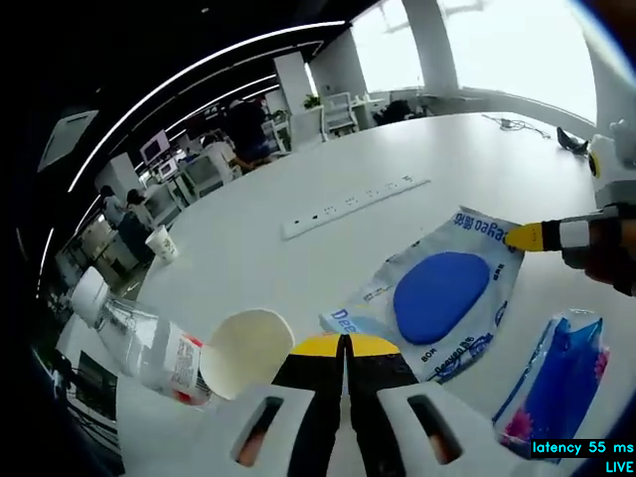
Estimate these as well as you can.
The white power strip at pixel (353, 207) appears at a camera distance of thirty-six centimetres.
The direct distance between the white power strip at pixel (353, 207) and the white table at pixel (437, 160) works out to twenty-six centimetres.
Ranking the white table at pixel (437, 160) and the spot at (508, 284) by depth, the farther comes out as the white table at pixel (437, 160).
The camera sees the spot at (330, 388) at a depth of seven centimetres.
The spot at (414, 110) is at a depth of two hundred seven centimetres.
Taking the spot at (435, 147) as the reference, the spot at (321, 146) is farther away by twenty-seven centimetres.
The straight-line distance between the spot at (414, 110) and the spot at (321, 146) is two hundred five centimetres.
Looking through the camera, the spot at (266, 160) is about two hundred twenty centimetres away.
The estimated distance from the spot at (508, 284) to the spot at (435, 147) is forty-nine centimetres.
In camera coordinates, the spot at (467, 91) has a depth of one hundred fifty-four centimetres.
